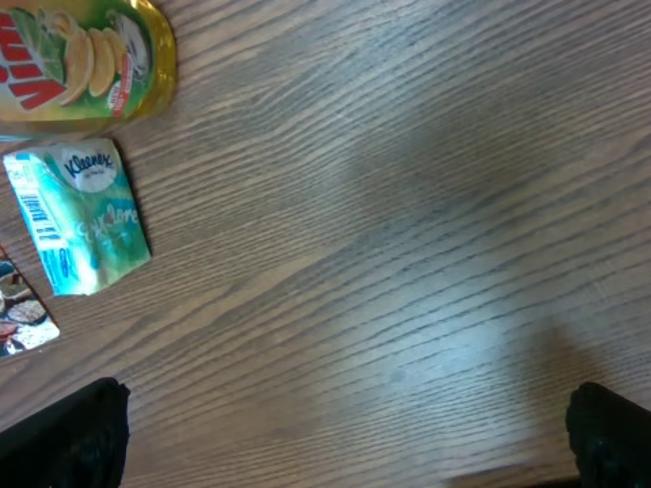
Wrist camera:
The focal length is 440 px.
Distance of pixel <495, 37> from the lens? Approximately 19.8 centimetres
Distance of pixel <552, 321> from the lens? Approximately 24.0 centimetres
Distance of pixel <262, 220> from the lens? Approximately 25.6 centimetres
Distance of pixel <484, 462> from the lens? Approximately 28.4 centimetres
